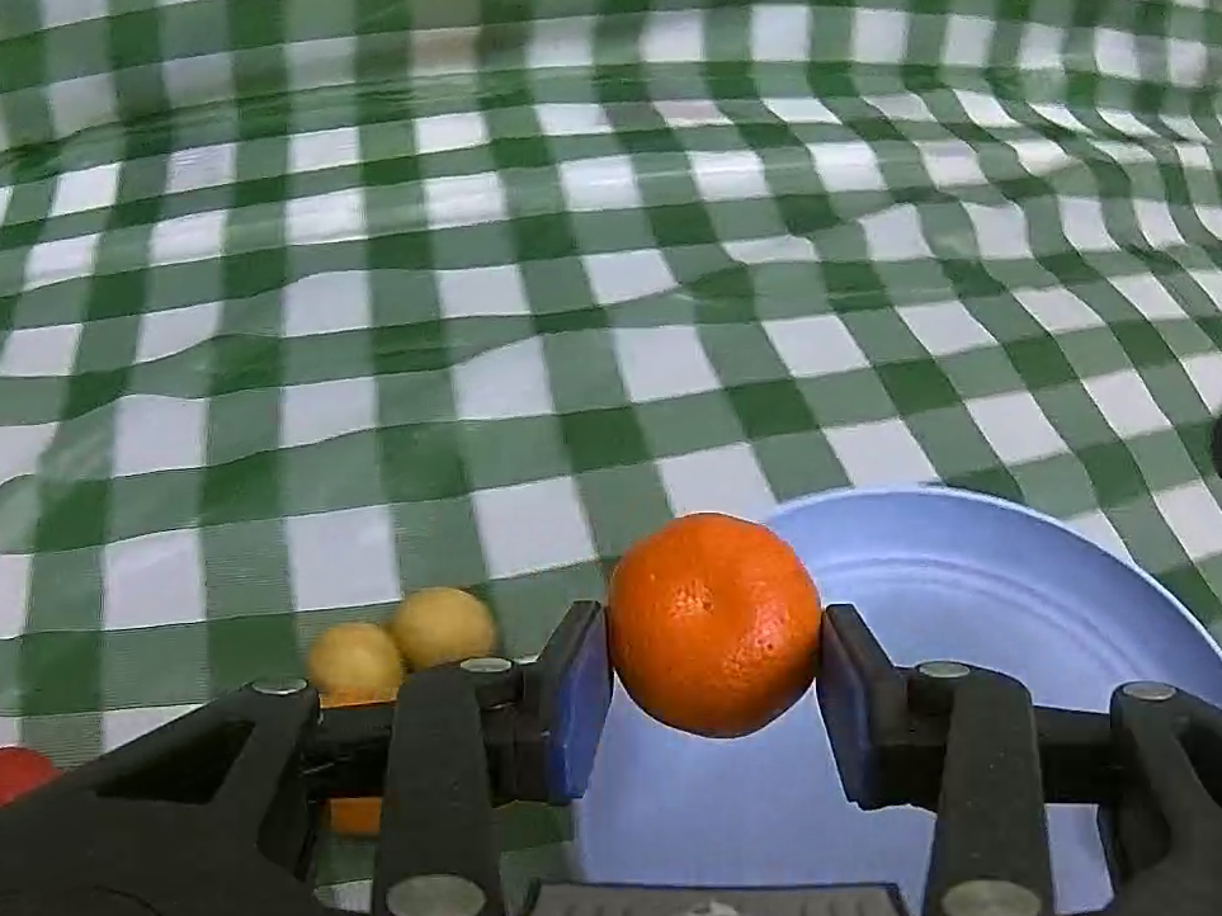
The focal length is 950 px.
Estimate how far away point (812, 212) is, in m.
0.42
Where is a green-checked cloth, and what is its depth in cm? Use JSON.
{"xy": [402, 69], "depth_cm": 42.6}
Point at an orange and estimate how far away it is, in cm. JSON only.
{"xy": [713, 601], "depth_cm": 13.9}
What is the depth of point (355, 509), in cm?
27.9
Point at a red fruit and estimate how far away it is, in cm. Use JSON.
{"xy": [0, 773], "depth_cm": 17.2}
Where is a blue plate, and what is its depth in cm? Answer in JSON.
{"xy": [952, 572], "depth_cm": 28.7}
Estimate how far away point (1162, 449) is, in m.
0.36
